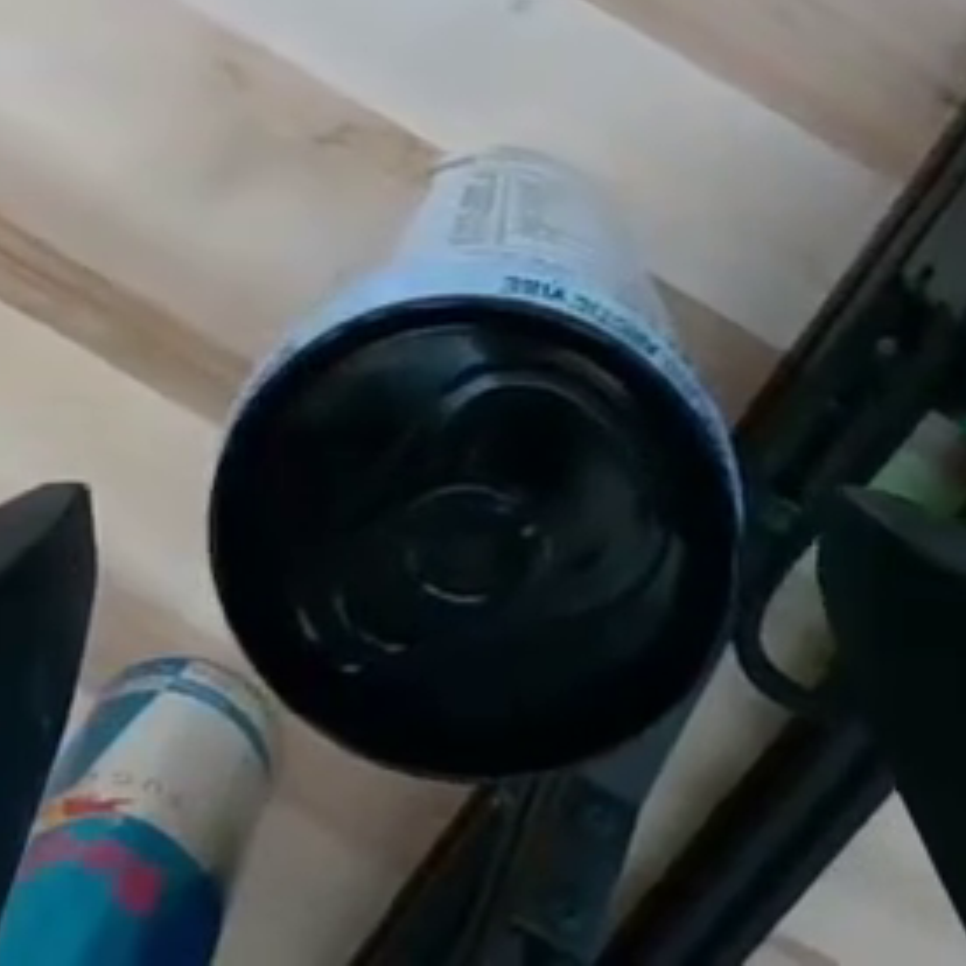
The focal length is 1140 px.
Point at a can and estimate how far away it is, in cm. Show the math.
Position in the image: (481, 477)
Edge pixels: (352, 284), (599, 752)
Apparent size = sqrt((599 - 352)^2 + (752 - 284)^2) = 529 px
True size: about 5.5 cm
Distance = focal length * true size / apparent size = 1140 * 5.5 / 529 = 11.9 cm
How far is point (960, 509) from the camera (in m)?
0.259
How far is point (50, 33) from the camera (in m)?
0.266
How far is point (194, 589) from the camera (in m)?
0.302
